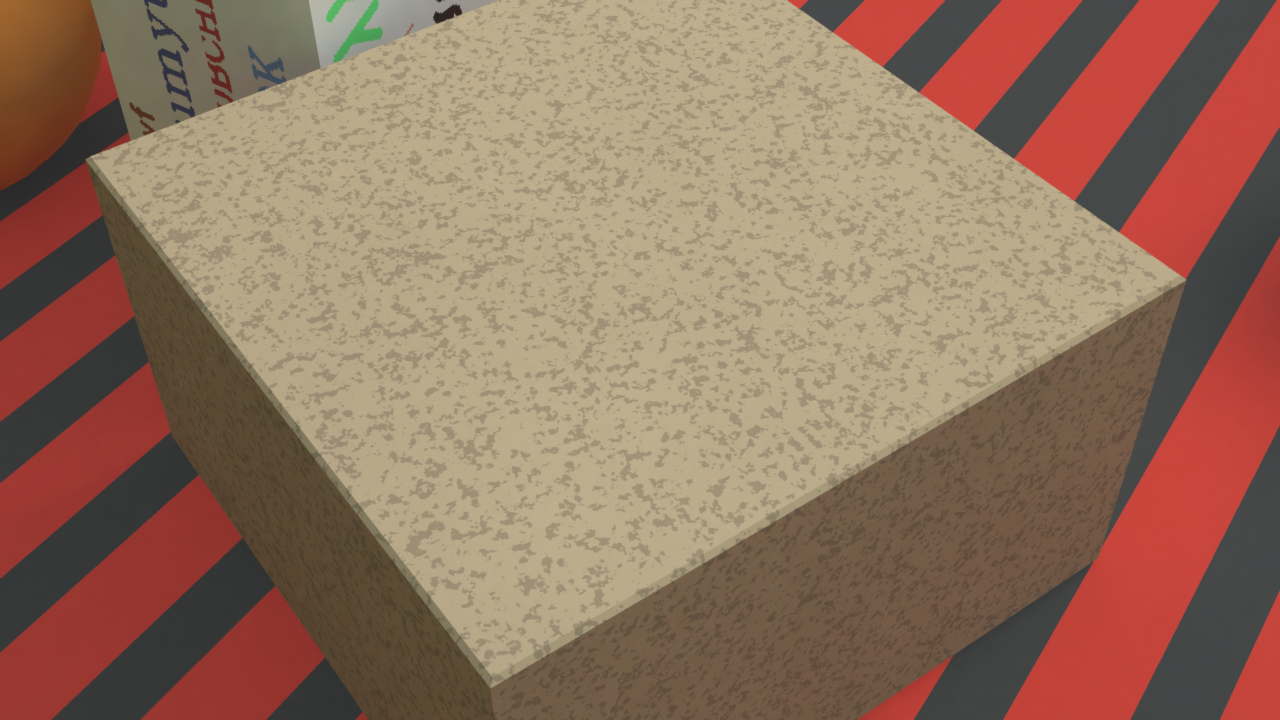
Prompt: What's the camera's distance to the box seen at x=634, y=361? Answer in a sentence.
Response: The box seen at x=634, y=361 sits about 23.8 cm away.

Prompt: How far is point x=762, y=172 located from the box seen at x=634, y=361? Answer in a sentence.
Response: They're about 4.9 cm apart.

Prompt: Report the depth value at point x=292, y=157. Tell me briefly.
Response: 27.3 cm from the camera.

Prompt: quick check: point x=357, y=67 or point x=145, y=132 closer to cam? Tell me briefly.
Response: Point x=357, y=67, I think.

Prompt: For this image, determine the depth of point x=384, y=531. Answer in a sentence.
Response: That's 21.5 cm.

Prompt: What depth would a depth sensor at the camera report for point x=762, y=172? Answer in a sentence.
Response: That's 26.9 cm.

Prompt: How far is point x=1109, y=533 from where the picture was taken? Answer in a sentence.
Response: It's roughly 30.6 cm from the lens.

